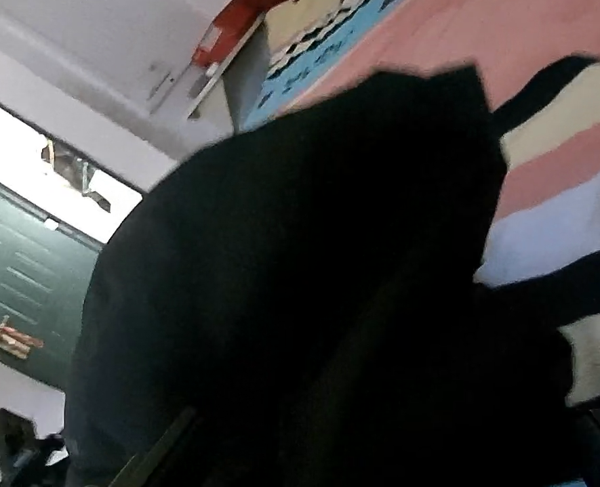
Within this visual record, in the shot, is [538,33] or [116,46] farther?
[116,46]

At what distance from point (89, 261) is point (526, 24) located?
222.2 cm

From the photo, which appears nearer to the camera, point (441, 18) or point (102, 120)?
point (441, 18)

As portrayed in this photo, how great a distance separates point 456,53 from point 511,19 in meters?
0.08

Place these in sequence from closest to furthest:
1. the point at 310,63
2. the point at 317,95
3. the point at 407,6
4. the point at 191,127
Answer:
1. the point at 407,6
2. the point at 317,95
3. the point at 310,63
4. the point at 191,127

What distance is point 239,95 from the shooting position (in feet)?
4.86

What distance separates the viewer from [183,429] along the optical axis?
0.335 ft

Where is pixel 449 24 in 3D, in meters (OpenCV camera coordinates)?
(0.181, -0.299, 0.479)

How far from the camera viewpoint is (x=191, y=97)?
1473 millimetres

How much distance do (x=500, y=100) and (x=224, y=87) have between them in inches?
47.42

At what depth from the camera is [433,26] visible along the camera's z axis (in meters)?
0.52

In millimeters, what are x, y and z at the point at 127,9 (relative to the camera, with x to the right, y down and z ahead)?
(-743, -935, 1389)

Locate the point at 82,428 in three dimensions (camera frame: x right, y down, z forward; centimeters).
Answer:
(-9.4, 7.0, 14.4)

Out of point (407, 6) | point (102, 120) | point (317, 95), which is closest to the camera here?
point (407, 6)

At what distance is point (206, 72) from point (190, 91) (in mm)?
137

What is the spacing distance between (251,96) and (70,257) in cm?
128.9

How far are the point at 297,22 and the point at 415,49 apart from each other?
0.90 metres

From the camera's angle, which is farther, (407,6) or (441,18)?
(407,6)

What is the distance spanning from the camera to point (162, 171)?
141.7 cm

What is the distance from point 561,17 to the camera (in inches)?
11.86

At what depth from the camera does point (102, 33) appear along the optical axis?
4.269 ft

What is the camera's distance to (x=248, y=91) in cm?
149.8

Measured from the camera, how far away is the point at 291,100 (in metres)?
0.94
